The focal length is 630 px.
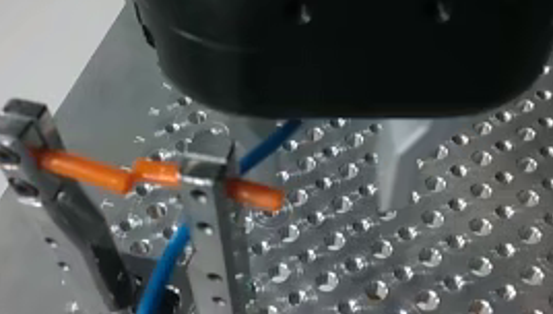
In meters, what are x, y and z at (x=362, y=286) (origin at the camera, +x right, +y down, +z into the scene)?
(0.034, 0.052, 0.252)

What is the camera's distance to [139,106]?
0.32 m

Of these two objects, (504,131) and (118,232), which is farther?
(504,131)

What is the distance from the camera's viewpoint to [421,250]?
10.32 inches

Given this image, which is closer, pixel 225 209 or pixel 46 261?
pixel 225 209

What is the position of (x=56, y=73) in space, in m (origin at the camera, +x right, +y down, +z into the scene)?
(-0.126, -0.048, 0.363)

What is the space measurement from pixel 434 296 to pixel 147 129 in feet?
0.52

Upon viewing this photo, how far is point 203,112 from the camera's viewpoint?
0.32 m

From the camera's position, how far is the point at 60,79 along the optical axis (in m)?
0.36

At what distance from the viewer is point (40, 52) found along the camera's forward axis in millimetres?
377

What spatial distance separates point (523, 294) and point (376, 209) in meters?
0.07

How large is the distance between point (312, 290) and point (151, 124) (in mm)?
122

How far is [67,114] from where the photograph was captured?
1.056 ft

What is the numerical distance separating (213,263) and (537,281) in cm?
19.8

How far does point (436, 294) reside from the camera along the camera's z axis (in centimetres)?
24.9

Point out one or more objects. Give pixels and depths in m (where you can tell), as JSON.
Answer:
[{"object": "cable", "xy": [157, 290]}, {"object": "clip post", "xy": [215, 255], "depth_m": 0.090}, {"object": "black housing", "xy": [355, 7]}]

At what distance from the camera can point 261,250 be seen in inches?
10.55

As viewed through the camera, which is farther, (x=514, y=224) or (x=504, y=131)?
(x=504, y=131)
